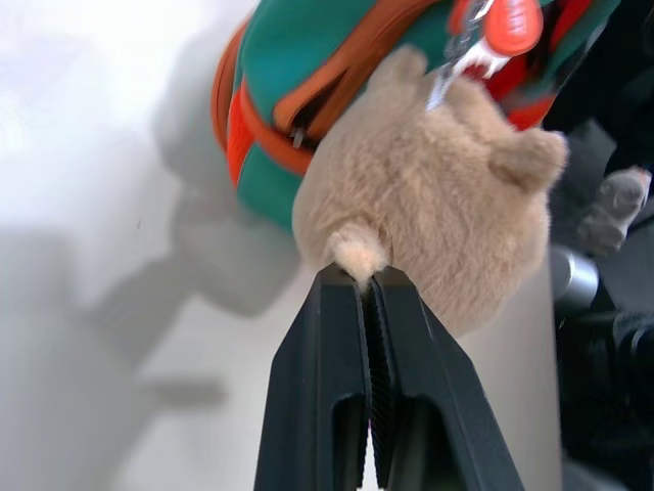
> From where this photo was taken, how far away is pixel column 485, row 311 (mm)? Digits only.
116
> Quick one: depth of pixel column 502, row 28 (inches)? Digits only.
4.3
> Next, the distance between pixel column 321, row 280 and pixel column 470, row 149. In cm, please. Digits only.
6.0
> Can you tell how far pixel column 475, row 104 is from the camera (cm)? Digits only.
11.4
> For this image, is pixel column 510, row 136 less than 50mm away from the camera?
No.
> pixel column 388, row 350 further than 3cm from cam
Yes.
